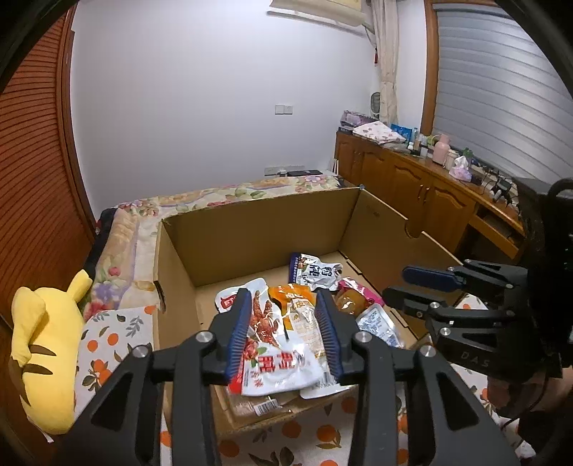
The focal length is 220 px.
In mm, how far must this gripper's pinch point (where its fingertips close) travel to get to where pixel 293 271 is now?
202

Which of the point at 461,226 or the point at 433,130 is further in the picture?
the point at 433,130

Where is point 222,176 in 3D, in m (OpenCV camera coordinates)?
(-0.576, -0.565, 1.916)

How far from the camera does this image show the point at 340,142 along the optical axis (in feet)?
6.69

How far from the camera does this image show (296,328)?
0.25 meters

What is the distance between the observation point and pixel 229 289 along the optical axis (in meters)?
0.30

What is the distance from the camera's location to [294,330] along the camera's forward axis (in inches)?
9.69

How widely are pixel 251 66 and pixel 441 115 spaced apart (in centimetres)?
165.3

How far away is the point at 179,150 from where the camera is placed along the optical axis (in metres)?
1.62

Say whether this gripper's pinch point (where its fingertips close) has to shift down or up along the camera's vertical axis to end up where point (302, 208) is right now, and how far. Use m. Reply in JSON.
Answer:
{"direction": "up", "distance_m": 0.078}

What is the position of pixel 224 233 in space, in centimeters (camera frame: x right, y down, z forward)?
(-8.1, -0.6, 28.7)

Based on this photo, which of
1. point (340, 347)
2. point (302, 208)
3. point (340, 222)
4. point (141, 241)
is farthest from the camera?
point (141, 241)

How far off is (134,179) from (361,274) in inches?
78.64

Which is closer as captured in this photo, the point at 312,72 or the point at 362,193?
the point at 362,193

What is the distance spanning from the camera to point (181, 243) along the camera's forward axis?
0.27 meters

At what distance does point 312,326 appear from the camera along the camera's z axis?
24.9 cm

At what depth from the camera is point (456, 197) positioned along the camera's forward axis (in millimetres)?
1022

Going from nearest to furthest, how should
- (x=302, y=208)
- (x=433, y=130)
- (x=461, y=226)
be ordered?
(x=302, y=208), (x=461, y=226), (x=433, y=130)

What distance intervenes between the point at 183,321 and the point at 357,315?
204 millimetres

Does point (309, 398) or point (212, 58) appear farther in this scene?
point (212, 58)

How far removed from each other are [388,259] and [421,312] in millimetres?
183

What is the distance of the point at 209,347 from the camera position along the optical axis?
0.07 metres

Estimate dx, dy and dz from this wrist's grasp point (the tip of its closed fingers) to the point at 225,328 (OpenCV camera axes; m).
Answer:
(-0.024, 0.002, -0.048)

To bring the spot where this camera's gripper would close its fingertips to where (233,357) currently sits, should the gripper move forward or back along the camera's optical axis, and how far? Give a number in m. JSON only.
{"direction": "back", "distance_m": 0.058}

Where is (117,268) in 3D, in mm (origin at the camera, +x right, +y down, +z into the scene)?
(-569, 103, 586)

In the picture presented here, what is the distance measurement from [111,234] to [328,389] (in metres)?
0.90

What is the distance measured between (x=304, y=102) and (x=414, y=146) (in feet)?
3.47
